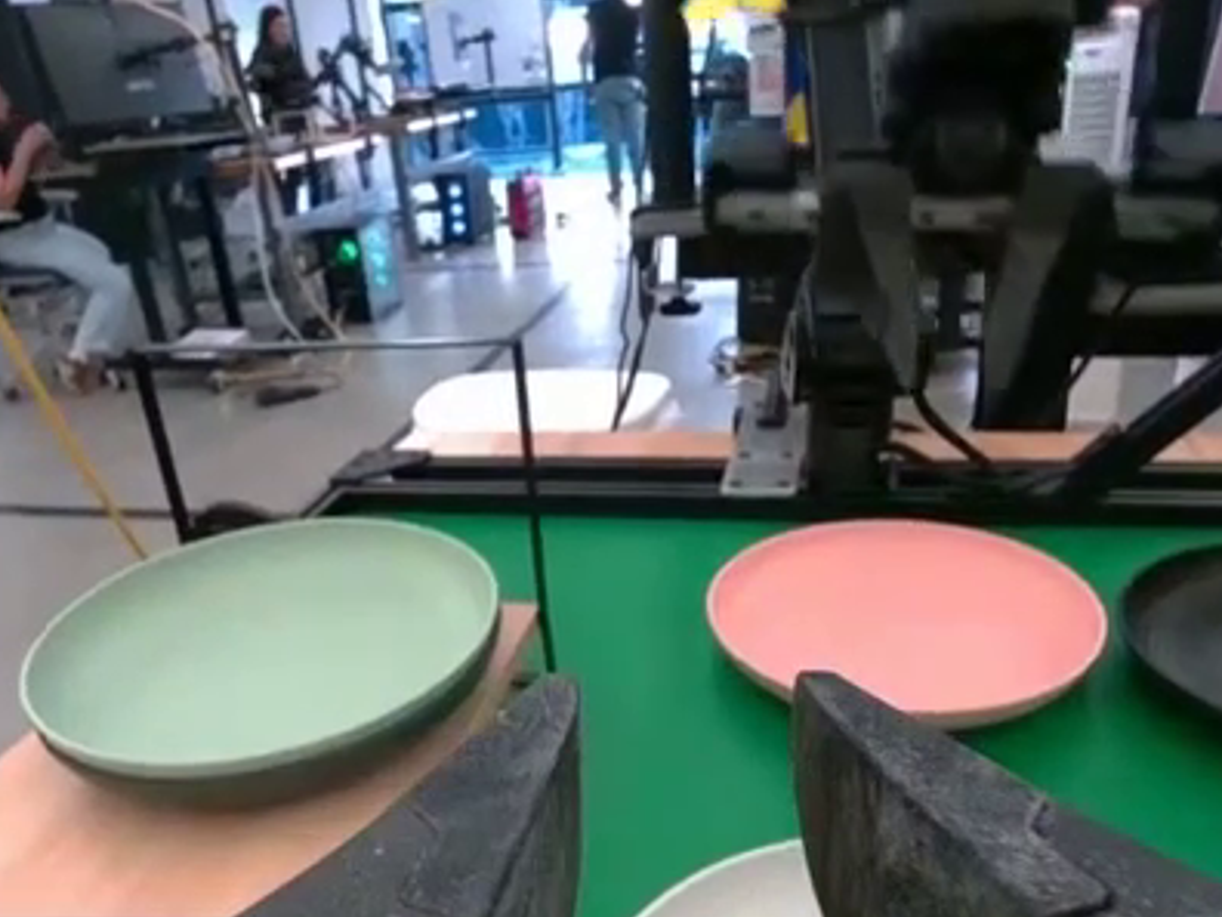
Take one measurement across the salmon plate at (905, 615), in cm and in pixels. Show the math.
Physical size ≈ 19.3 cm
Edges: (710, 584), (1099, 653)
Size in the image = √((1099 − 710)² + (653 − 584)²) = 395 px
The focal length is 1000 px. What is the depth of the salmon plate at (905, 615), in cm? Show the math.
Distance from the camera = focal length × physical size ÷ size in the image = 1000 × 19.3 ÷ 395 = 48.9 cm
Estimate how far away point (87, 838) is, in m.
0.370
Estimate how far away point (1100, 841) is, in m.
0.066
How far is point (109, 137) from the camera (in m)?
3.770
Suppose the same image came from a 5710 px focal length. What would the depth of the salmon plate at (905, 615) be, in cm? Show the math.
Distance from the camera = focal length × physical size ÷ size in the image = 5710 × 19.3 ÷ 395 = 279.0 cm
